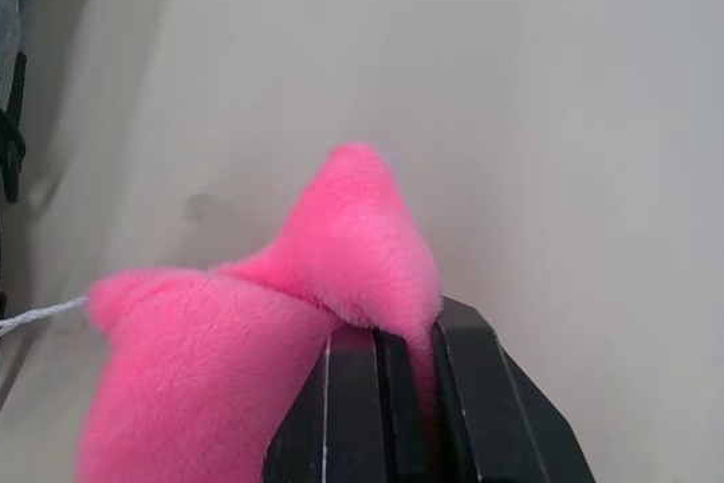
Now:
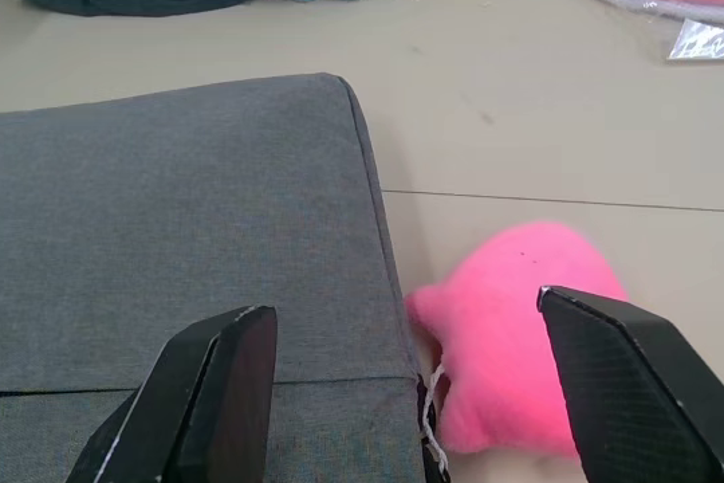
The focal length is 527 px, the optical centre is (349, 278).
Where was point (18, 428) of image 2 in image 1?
out of view
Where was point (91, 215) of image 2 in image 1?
out of view
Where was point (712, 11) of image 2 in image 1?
out of view
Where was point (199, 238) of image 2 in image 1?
out of view
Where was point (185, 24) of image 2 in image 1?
out of view
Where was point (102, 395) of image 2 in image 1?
out of view
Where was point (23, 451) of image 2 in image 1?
out of view
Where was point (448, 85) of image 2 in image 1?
out of view
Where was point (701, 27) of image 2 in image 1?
out of view
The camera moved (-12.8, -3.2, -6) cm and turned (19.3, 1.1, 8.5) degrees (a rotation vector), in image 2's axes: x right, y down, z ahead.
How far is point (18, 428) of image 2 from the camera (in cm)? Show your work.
Same point in image 1: out of view, so can't triangulate
Depth by eye: about 18.0 cm
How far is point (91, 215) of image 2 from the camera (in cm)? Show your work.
Same point in image 1: out of view, so can't triangulate
Depth by eye: about 24.8 cm
